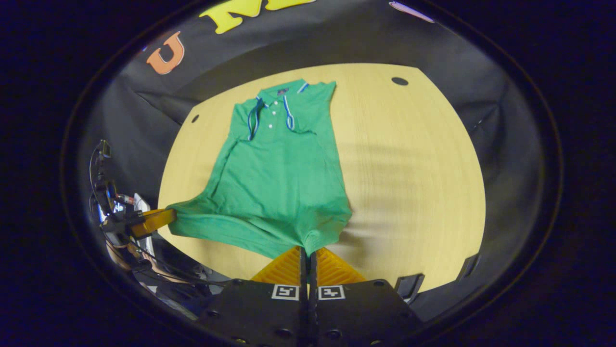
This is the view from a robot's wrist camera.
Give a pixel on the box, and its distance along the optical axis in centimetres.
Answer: I can't see the box here.
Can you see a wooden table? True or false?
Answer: true
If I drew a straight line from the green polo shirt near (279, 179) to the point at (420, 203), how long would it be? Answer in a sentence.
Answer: In the real scene, the green polo shirt near (279, 179) and the point at (420, 203) are separated by 28.8 cm, point to point.
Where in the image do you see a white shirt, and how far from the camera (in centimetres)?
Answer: I don't see any white shirt in this image.
